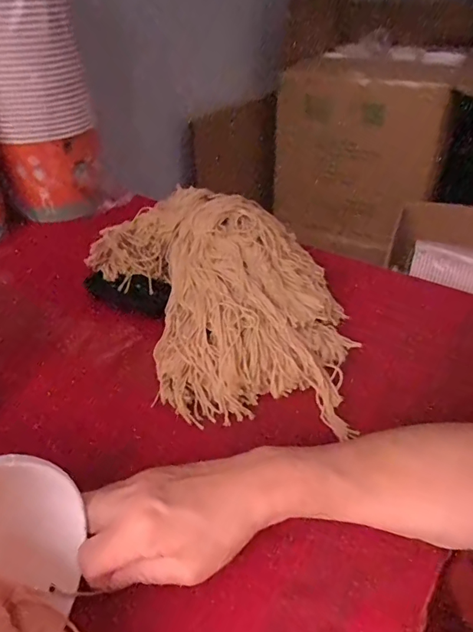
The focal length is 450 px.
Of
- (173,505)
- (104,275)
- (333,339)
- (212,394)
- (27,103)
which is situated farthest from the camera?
(27,103)

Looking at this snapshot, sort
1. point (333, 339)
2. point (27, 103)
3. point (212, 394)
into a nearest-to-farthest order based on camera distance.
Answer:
point (212, 394)
point (333, 339)
point (27, 103)

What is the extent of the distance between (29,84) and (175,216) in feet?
0.954

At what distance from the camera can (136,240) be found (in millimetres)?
580

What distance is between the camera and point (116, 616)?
28.1 centimetres

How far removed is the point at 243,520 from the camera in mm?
280

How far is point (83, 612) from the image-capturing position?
0.282 meters

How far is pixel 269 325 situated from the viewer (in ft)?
1.454

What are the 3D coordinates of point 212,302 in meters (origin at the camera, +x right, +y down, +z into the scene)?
(-0.024, -0.013, 0.457)

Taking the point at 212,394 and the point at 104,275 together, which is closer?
the point at 212,394

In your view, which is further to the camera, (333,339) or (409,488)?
(333,339)

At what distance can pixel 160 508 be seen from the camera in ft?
0.882

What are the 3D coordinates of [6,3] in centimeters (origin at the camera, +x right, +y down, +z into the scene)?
(-28.5, -38.6, 55.6)

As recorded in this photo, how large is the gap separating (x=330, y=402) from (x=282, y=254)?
18.1 centimetres

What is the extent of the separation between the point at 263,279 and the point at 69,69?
0.435m

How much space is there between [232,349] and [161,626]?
215mm

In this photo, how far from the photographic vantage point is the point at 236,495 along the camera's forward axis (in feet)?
0.929

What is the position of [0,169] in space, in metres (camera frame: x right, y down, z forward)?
(-0.371, -0.230, 0.708)

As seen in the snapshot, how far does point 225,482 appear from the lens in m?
0.286

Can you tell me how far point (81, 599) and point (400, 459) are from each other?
0.736 ft

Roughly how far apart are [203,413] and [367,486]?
0.171m

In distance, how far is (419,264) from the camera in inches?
40.17

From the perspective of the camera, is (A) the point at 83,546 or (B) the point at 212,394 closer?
(A) the point at 83,546
